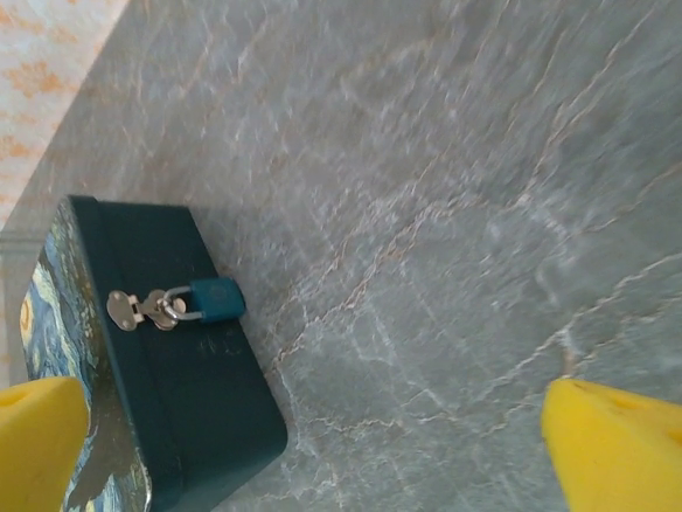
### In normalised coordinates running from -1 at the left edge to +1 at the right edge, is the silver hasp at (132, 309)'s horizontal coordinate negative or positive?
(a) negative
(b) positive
a

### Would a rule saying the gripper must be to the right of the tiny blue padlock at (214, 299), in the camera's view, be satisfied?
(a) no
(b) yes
b

